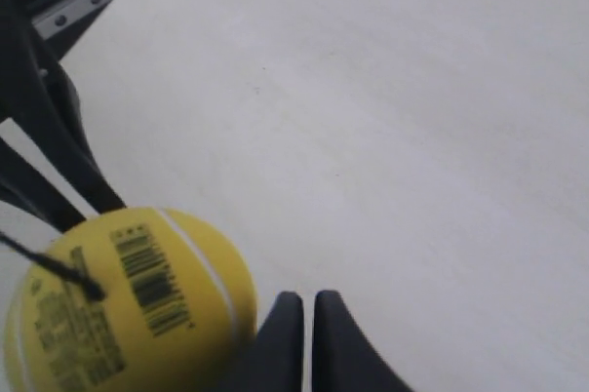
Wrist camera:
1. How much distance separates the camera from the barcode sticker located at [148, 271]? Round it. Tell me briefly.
About 11 centimetres from the camera.
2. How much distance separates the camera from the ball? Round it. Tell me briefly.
About 11 centimetres from the camera.
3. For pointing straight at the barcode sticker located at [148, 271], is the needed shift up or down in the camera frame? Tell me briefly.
Looks like up.
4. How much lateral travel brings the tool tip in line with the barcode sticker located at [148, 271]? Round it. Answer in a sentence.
It's 4 centimetres to the left.
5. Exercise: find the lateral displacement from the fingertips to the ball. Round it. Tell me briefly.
About 4 centimetres to the left.
